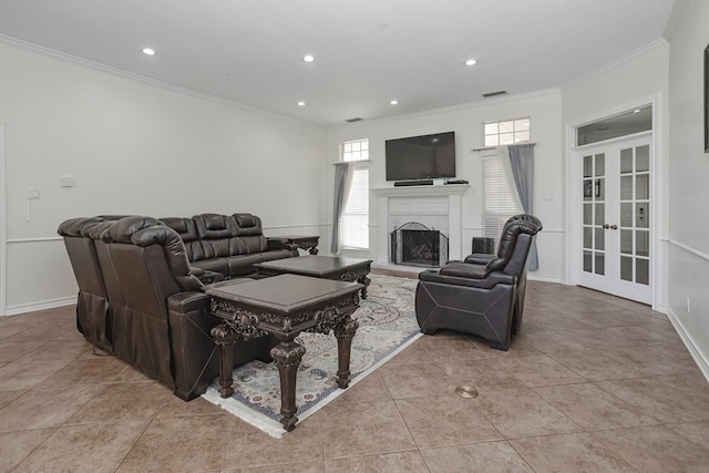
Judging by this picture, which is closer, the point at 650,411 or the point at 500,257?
the point at 650,411

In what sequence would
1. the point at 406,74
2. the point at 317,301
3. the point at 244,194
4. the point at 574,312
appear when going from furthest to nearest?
the point at 244,194 → the point at 406,74 → the point at 574,312 → the point at 317,301

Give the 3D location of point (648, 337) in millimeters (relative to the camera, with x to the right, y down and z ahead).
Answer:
(2675, 917, 3238)

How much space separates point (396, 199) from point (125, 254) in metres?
5.49

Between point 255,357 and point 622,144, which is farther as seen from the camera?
point 622,144

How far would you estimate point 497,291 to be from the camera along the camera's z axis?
9.66 feet

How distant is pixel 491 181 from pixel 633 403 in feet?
14.8

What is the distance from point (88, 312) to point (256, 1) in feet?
10.2

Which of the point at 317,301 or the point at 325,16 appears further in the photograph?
the point at 325,16

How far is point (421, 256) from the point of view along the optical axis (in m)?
7.05

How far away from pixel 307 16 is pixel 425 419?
3.59 meters

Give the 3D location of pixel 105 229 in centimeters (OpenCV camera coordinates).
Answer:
(-168, -4, 240)

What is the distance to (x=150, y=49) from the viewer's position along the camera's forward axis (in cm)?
412

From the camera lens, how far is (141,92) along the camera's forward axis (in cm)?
501

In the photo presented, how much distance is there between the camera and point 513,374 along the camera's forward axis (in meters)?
2.54

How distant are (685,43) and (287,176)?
5.99 metres

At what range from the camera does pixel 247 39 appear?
12.8ft

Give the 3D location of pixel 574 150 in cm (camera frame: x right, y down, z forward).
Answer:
(325, -128, 526)

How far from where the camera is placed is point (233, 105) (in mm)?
6168

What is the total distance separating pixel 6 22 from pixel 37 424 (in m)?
3.95

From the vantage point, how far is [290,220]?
24.3ft

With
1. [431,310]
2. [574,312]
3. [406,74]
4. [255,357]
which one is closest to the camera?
[255,357]

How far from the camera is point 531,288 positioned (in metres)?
5.22
